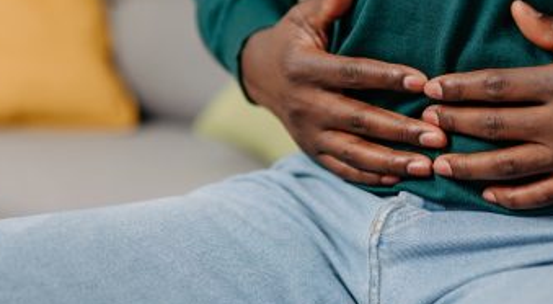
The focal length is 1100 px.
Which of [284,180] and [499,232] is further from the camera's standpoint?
[284,180]

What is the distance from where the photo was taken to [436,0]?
0.81 m

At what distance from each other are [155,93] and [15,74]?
0.27 metres

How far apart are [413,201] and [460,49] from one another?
0.12m

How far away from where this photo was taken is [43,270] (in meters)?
0.78

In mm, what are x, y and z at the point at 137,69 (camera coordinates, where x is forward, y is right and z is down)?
(2258, -276, -166)

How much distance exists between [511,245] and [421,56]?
0.17 meters

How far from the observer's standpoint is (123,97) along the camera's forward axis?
7.28ft

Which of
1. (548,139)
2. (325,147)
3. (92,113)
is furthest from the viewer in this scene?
(92,113)

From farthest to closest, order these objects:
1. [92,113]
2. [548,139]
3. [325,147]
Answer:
[92,113] → [325,147] → [548,139]

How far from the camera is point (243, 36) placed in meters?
1.04

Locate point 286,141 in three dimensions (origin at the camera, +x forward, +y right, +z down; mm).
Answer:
(1697, 16, -16)

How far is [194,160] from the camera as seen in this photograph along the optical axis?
1815 millimetres

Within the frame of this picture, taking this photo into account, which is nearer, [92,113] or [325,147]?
[325,147]

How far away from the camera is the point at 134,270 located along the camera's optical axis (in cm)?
79

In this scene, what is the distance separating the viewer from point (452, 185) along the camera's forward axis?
78cm

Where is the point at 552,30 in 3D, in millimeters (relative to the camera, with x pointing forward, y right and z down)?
(738, 188, -83)

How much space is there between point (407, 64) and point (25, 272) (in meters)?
0.31

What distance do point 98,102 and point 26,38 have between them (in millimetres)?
190

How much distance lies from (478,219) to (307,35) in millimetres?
245

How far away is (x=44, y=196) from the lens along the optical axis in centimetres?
159

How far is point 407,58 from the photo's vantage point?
32.8 inches
